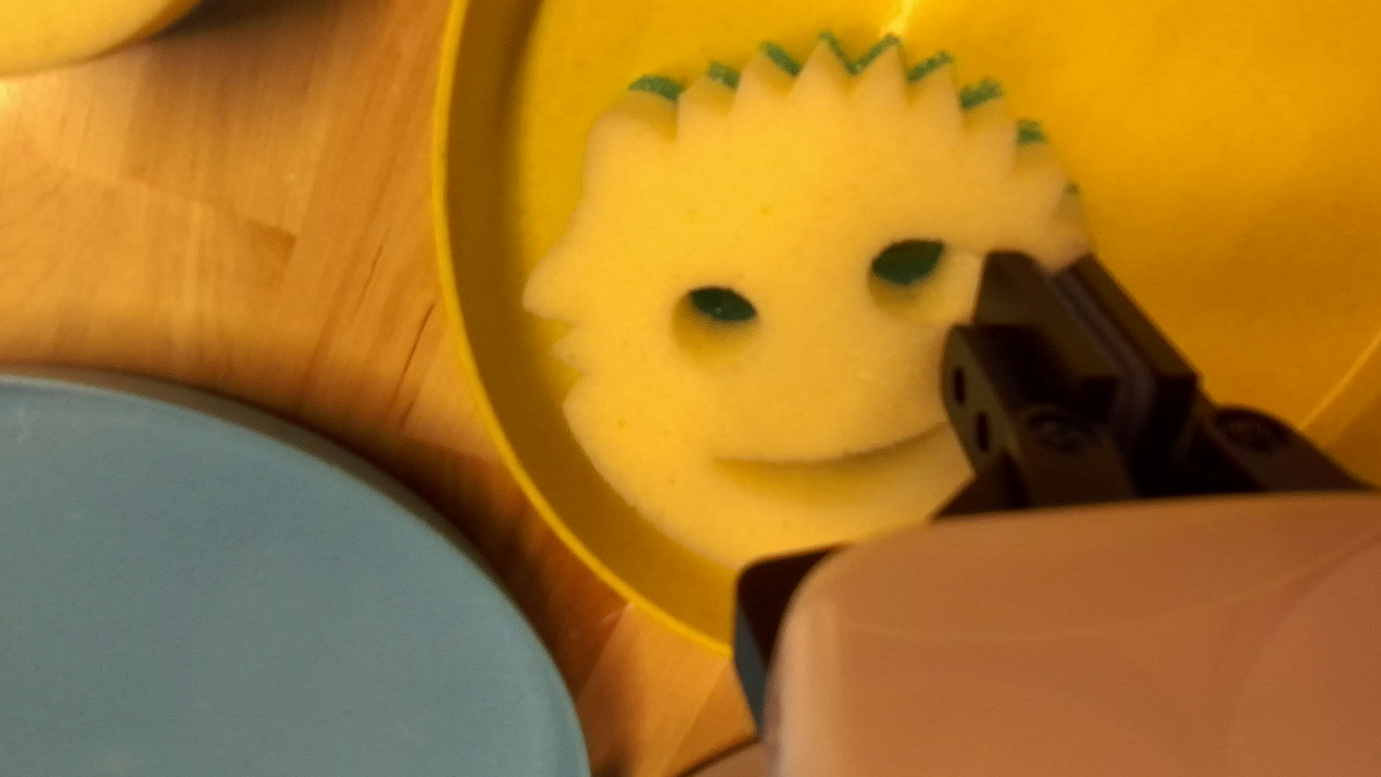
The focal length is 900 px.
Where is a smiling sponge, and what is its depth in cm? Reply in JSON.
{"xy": [808, 192], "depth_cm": 14.7}
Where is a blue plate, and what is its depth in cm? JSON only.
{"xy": [181, 624], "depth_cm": 22.5}
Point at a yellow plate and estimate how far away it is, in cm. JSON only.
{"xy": [1232, 30], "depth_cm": 19.1}
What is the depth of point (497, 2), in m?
0.163
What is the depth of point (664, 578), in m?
0.219
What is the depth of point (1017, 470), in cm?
10.7
